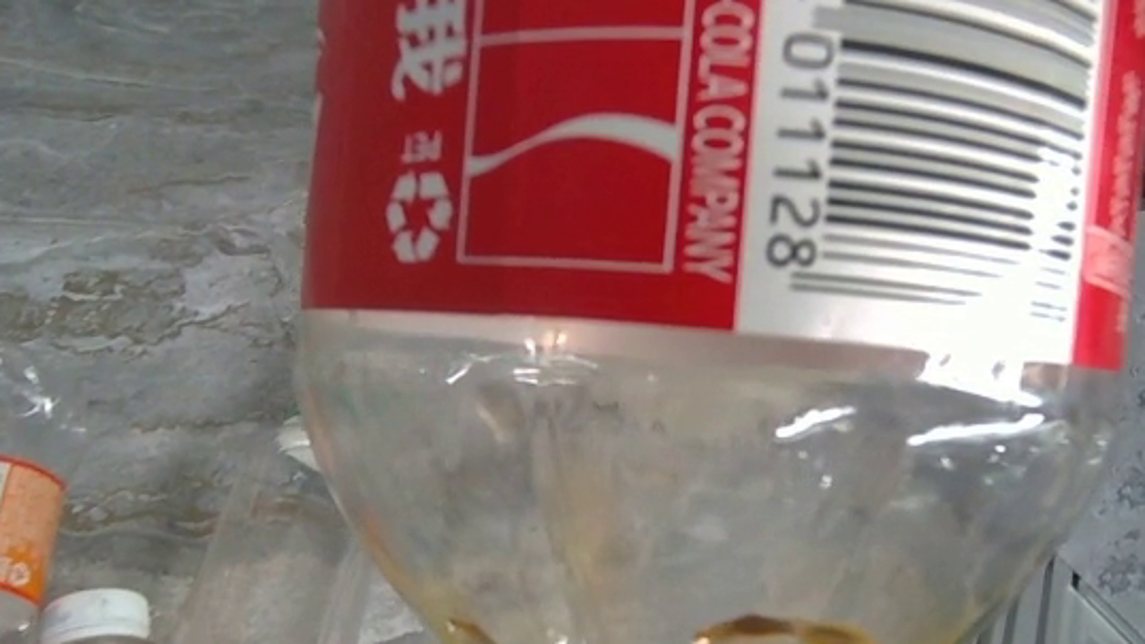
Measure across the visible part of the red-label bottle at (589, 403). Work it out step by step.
Physical span ≈ 6.4 cm
Edges: (301, 403), (1114, 403)
Apparent span = 1114 - 301 = 813 px
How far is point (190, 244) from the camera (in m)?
0.411
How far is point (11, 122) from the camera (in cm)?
39.3
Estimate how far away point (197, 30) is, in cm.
50.1
